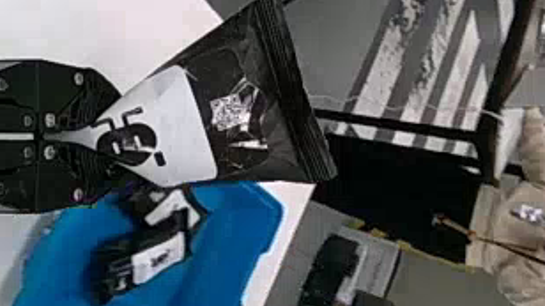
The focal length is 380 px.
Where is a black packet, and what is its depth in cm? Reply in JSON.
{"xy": [137, 255], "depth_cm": 42.8}
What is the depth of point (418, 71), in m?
3.18
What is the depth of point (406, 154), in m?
1.69
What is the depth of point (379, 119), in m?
1.40
